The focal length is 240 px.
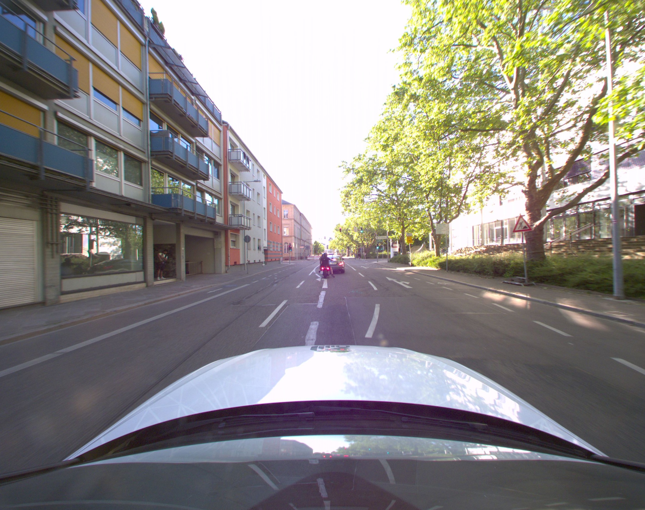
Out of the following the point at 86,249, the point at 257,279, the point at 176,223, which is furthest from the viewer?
the point at 257,279

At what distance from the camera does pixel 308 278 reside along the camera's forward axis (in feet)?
50.2

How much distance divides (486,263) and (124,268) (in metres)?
18.9

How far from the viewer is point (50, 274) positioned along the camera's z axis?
7.57m

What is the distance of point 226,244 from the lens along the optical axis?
65.5ft

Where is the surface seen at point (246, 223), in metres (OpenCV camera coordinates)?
(-7.17, -2.61, 21.45)

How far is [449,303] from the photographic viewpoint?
23.8 ft

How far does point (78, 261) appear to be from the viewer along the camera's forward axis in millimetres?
11584

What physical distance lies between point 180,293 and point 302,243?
61604 mm

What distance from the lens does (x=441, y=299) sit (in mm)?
7809

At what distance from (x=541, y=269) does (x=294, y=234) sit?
171 feet

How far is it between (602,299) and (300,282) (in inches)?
447

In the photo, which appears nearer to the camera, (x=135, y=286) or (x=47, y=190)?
(x=47, y=190)

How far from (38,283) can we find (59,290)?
566 mm

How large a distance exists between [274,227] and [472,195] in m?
28.2

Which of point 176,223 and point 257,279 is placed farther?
point 257,279

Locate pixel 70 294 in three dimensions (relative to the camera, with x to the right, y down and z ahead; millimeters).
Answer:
(-8698, 1366, 8186)

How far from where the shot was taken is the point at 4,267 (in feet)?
21.6

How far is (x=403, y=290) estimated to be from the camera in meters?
9.73

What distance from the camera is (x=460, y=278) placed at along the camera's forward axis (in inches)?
540

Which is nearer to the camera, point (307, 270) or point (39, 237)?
point (39, 237)

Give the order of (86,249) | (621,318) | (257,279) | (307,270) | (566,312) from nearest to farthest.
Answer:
1. (621,318)
2. (566,312)
3. (86,249)
4. (257,279)
5. (307,270)

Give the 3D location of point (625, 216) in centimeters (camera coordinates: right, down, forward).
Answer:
(2199, -273, 1777)
